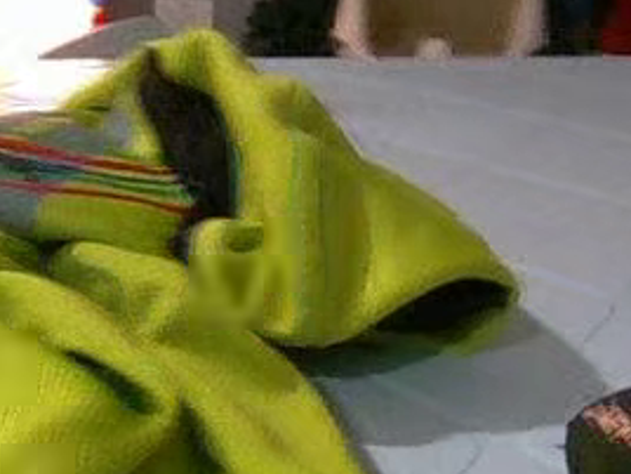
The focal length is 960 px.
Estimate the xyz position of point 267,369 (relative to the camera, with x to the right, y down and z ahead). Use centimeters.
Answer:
(-1.2, 3.1, 22.0)

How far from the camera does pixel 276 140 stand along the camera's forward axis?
26.6 centimetres

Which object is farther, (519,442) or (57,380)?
(519,442)

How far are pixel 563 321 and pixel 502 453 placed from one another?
8.7 cm

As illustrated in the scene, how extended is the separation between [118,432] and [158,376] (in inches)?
0.72

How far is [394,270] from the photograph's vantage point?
9.44 inches

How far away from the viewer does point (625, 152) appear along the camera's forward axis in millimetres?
518

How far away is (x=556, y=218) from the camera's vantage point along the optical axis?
16.28 inches

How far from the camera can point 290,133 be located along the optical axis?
264mm

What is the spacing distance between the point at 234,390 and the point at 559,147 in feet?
1.14

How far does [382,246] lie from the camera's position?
24.6 cm

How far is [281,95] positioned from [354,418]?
10.2 cm

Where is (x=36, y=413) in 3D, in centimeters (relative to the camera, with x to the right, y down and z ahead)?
(-5.0, 3.1, 16.4)

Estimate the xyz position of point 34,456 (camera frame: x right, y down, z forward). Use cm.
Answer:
(-4.8, 3.7, 15.6)

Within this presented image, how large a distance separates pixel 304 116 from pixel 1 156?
3.63 inches

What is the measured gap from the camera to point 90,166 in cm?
29.1

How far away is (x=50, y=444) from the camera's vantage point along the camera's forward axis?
159 mm

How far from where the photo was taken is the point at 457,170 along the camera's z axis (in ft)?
1.56

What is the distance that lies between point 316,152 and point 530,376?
89mm
